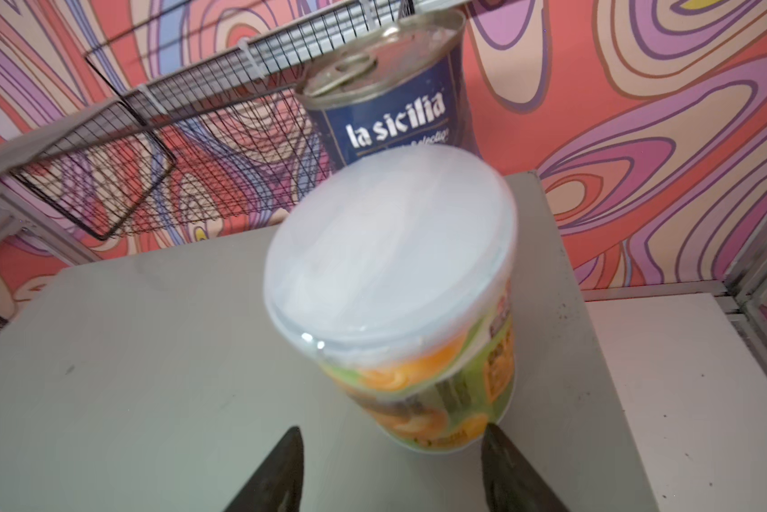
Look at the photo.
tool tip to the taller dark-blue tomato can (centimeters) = 10.7
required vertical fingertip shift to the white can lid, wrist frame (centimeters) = up by 5.8
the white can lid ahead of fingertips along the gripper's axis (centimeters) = 1.0
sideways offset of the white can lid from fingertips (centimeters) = right by 0.3
